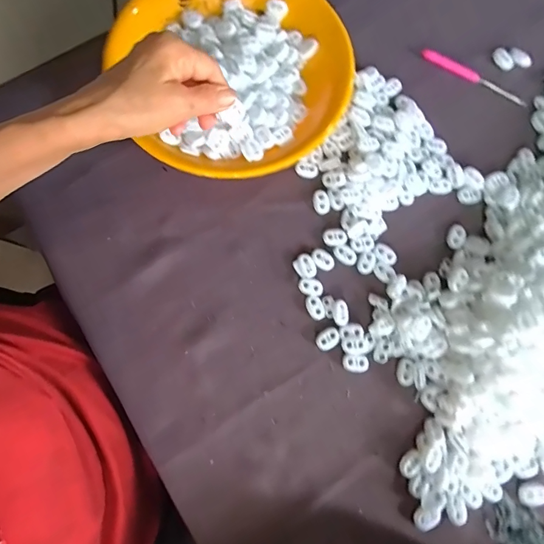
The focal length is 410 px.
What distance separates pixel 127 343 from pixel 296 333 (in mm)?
159

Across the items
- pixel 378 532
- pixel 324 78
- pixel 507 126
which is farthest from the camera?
pixel 507 126

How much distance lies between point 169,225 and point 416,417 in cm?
28.8

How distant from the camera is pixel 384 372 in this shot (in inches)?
15.53

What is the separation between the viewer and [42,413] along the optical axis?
28.4 cm

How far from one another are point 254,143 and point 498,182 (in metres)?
0.246

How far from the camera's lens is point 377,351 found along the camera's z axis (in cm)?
39.6

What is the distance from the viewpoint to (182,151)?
0.385 metres

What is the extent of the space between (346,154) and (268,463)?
0.307 meters

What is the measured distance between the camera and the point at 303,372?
387 millimetres

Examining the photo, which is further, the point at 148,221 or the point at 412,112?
the point at 412,112

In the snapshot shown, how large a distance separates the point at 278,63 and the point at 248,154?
115 mm

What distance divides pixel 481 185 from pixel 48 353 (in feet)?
1.482

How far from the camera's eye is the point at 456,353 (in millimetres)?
391

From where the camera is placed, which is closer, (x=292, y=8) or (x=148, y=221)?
(x=148, y=221)

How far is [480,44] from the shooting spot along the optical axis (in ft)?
1.611

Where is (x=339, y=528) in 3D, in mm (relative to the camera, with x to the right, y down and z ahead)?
(54, 216, 363)

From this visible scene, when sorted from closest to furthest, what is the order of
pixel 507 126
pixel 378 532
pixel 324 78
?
pixel 378 532, pixel 324 78, pixel 507 126

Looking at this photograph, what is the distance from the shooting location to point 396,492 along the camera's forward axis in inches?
14.83

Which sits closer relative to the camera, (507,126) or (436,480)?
(436,480)

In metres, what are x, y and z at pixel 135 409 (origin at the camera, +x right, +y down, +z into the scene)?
(-0.125, 0.125, 0.362)

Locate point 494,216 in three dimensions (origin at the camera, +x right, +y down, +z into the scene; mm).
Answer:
(217, -56, 438)

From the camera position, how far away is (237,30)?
1.414 ft
